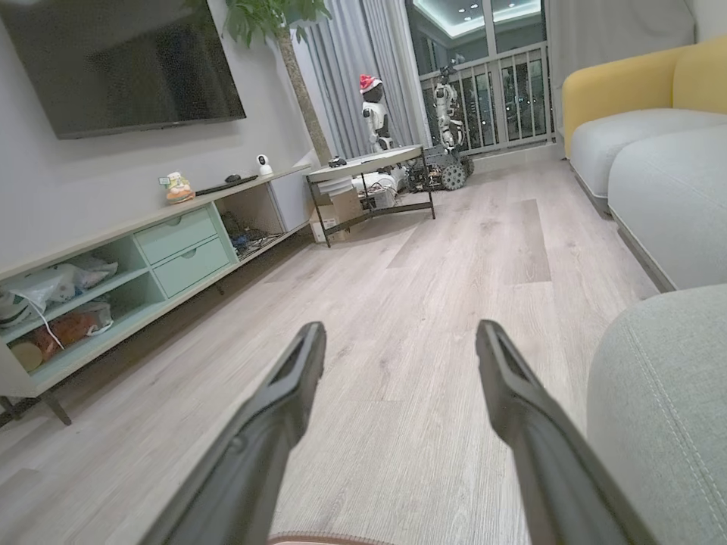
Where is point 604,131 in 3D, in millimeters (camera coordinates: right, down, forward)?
(1147, -673, 1691)

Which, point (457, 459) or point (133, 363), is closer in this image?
point (457, 459)

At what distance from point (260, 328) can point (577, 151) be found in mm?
1921

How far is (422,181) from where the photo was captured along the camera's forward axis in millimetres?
3308

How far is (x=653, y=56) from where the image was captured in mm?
2067

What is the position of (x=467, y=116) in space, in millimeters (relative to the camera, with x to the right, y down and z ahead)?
(1023, -1531, 3619)

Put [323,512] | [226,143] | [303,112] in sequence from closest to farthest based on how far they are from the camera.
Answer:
[323,512] → [226,143] → [303,112]

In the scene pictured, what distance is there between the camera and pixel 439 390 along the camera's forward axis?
35.74 inches

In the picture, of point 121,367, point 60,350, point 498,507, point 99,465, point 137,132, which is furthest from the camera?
point 137,132

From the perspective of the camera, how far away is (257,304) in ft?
5.97

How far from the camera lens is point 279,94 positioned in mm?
2929

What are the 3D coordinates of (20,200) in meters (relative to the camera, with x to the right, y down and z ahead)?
(-1.258, -0.267, 1.465)

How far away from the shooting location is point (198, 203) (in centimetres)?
173.4

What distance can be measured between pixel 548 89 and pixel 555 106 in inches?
8.20

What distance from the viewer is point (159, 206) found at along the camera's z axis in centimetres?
196.9

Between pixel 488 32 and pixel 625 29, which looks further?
pixel 488 32

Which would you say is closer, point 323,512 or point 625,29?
point 323,512

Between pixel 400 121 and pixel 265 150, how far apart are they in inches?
58.02

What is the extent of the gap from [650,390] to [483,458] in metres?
0.44

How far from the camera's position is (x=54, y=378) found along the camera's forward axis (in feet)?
4.09

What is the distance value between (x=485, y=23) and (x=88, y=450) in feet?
13.13

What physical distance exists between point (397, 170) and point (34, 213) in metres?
2.56

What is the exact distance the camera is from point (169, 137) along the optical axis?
206.1 cm
